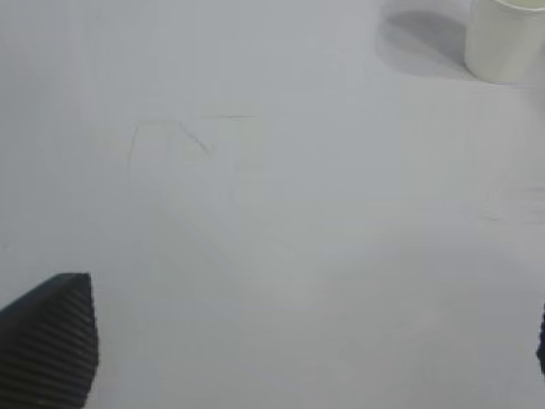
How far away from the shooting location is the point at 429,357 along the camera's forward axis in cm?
37.2

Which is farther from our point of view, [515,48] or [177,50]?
[177,50]

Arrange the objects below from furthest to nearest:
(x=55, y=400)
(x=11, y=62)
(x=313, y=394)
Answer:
(x=11, y=62) → (x=313, y=394) → (x=55, y=400)

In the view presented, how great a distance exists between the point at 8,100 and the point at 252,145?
19.0 cm

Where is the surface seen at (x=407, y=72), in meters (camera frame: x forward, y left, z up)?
(0.498, -0.106, 0.104)

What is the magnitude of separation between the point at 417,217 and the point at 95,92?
0.261 meters

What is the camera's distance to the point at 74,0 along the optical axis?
1.838ft

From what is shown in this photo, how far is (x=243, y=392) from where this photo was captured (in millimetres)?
369

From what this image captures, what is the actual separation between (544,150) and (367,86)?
14.0 centimetres

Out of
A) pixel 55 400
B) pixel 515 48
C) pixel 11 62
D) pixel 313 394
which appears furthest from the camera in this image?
pixel 11 62

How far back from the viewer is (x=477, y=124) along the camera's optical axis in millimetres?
466

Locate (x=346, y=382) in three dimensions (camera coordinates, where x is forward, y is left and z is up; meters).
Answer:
(0.367, -0.042, -0.100)

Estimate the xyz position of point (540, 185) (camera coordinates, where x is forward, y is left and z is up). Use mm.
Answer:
(432, -185, 13)

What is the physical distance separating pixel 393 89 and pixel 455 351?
0.690ft

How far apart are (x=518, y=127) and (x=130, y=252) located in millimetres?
288

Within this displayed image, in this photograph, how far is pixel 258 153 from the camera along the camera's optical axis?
461 mm

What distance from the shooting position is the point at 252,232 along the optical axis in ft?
1.395

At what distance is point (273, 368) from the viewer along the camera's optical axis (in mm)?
375

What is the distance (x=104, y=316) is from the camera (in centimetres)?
39.9

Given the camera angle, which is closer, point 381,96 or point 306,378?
point 306,378

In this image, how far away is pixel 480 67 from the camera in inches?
19.09

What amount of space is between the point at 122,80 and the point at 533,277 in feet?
1.089

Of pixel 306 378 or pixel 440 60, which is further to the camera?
pixel 440 60
